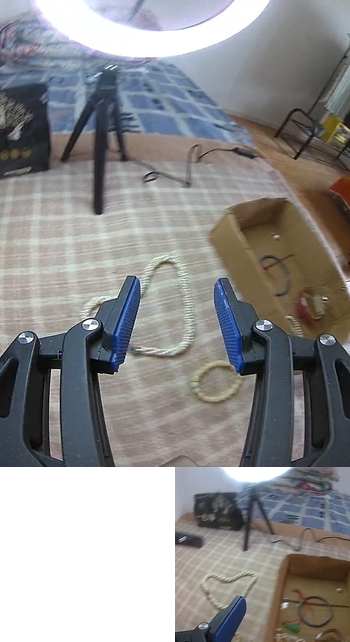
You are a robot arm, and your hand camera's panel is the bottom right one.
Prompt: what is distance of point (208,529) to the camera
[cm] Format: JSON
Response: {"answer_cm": 57.7}

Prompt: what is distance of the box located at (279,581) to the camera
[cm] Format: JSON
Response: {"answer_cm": 28.0}

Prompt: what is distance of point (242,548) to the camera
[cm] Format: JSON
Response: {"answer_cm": 46.2}

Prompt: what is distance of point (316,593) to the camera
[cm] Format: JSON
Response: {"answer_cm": 29.6}

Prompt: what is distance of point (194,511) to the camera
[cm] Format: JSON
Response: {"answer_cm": 57.6}

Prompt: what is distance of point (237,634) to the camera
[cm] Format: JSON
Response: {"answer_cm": 24.0}

